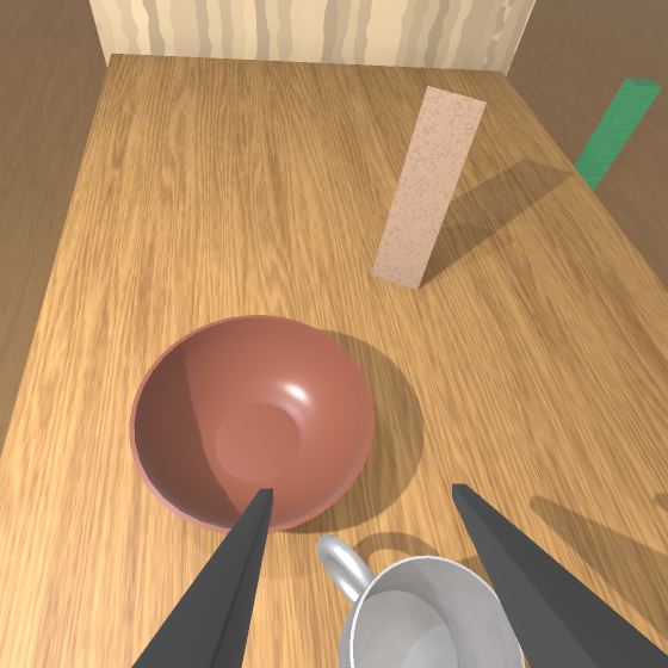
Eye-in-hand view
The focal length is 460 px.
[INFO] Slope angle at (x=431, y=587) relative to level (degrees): 86 deg
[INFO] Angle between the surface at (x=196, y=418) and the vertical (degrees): 53 deg
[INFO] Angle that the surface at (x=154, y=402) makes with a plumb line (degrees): 22 deg
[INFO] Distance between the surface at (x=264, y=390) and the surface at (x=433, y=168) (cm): 24 centimeters
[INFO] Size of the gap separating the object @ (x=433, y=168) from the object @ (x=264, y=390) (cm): 14 centimeters
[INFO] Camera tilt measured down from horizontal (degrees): 53 deg
